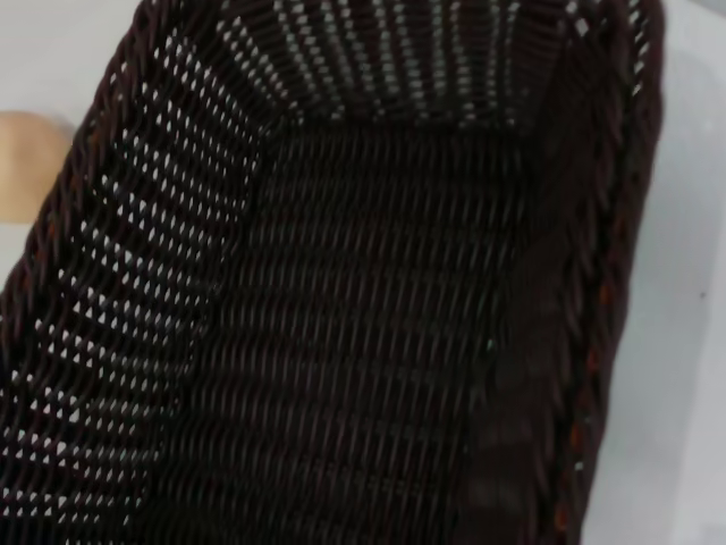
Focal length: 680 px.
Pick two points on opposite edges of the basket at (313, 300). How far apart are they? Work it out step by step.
True span ≈ 20.8 cm
Edge pixels: (13, 272), (629, 272)
Span in the image = 629 - 13 = 616 px
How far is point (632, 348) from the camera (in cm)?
27.7
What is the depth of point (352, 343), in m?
0.302
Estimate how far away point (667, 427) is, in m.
0.264
